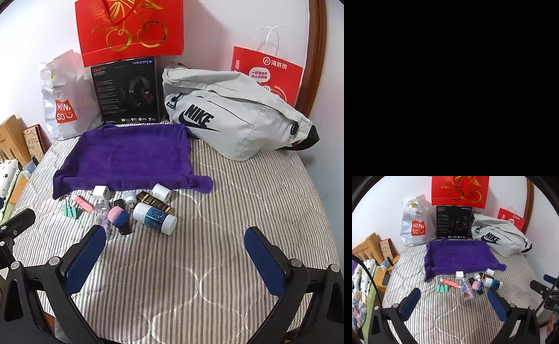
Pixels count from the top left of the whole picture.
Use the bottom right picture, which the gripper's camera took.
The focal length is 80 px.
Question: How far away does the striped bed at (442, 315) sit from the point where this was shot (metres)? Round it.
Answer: Roughly 0.22 m.

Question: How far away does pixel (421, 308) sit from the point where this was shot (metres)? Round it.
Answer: Roughly 0.23 m.

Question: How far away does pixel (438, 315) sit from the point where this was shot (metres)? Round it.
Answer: Roughly 0.22 m.

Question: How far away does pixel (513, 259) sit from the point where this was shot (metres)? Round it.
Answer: Roughly 0.43 m.

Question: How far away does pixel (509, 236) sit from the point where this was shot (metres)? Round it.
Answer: Roughly 0.35 m.

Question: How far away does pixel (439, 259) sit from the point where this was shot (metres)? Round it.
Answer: Roughly 0.38 m.

